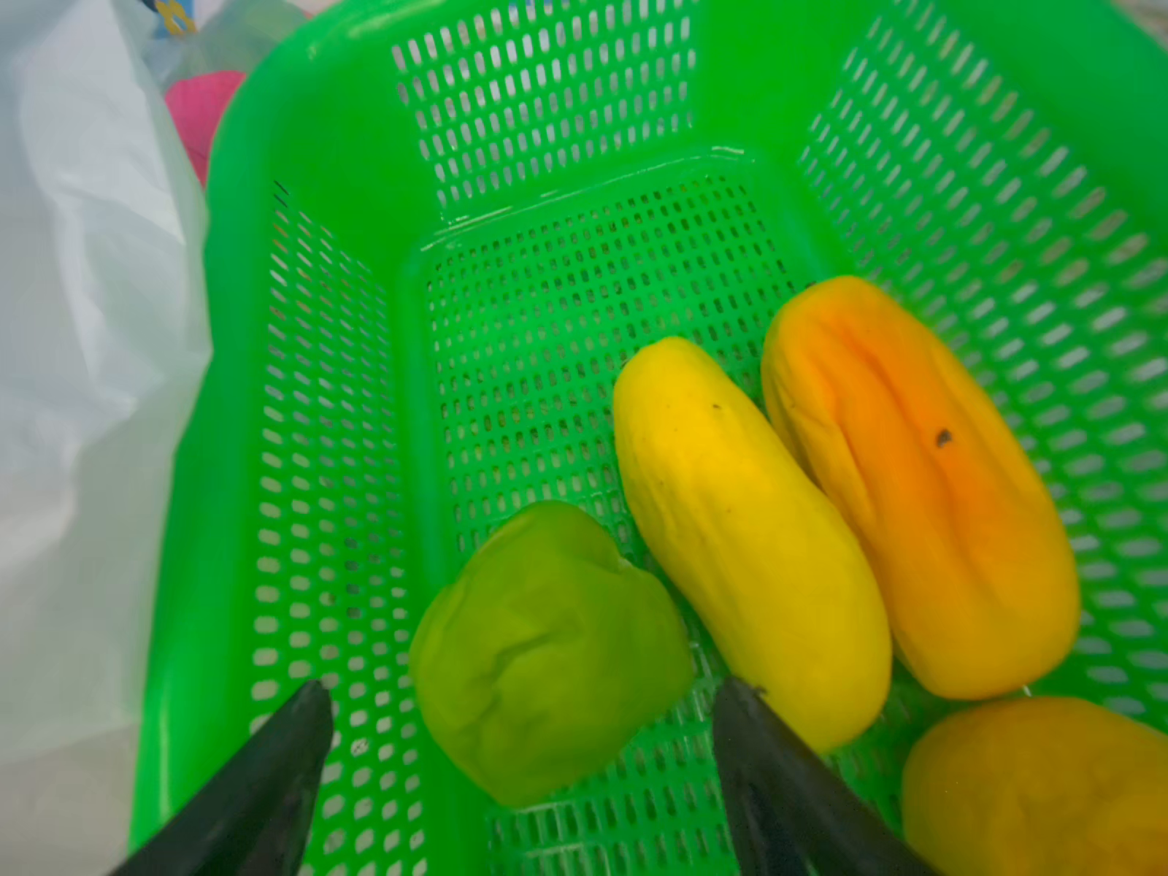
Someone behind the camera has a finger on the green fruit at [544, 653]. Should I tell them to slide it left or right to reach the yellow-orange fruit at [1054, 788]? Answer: right
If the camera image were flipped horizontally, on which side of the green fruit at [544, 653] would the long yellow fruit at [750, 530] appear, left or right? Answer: left
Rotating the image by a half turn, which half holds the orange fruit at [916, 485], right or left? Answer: left
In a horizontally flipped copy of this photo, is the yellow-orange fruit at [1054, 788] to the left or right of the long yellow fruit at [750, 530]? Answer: left
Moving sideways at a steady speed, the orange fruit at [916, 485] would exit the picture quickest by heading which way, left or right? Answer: right
